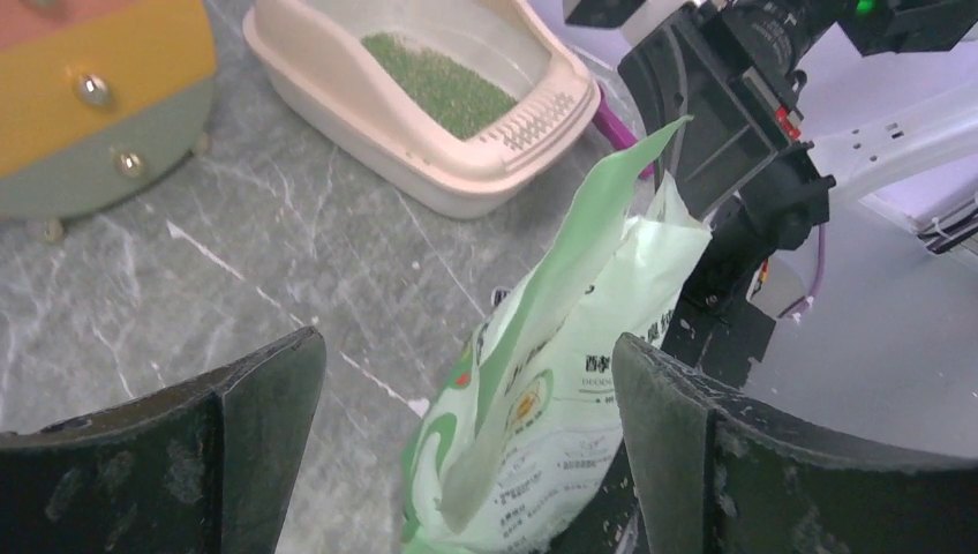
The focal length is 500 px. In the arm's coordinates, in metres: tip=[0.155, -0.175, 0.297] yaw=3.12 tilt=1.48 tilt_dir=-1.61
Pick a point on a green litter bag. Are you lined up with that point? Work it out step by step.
Green litter bag: at (595, 300)
Spot straight below the gripper: (400, 503)
Offset right in the picture ~ 0.064 m
Offset up in the picture ~ 0.047 m
Picture right, in the arm's axes = (cos(yaw), sin(yaw)) = (cos(3.12), sin(3.12)) = (-1.000, 0.022)
Picture up, in the arm's axes = (-sin(yaw), cos(yaw)) = (-0.022, -1.000)
Move = offset right * picture right + offset up * picture up = 0.064 * (-1.000, 0.022) + 0.047 * (-0.022, -1.000) = (-0.065, -0.046) m
Target = tip + move = (0.155, -0.175) + (-0.065, -0.046) = (0.090, -0.221) m
Distance to move = sqrt((-0.065)**2 + (-0.046)**2) = 0.080 m
Lined up (within 0.02 m)? 0.080 >= 0.02, so no
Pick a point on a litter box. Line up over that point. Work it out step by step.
Litter box: at (463, 173)
Spot straight below the gripper: (400, 503)
Offset right in the picture ~ 0.021 m
Offset up in the picture ~ 0.271 m
Picture right, in the arm's axes = (cos(yaw), sin(yaw)) = (cos(3.12), sin(3.12)) = (-1.000, 0.022)
Picture up, in the arm's axes = (-sin(yaw), cos(yaw)) = (-0.022, -1.000)
Move = offset right * picture right + offset up * picture up = 0.021 * (-1.000, 0.022) + 0.271 * (-0.022, -1.000) = (-0.027, -0.271) m
Target = tip + move = (0.155, -0.175) + (-0.027, -0.271) = (0.128, -0.446) m
Distance to move = sqrt((-0.027)**2 + (-0.271)**2) = 0.272 m
Lined up before moving (within 0.02 m)? 0.272 >= 0.02, so no
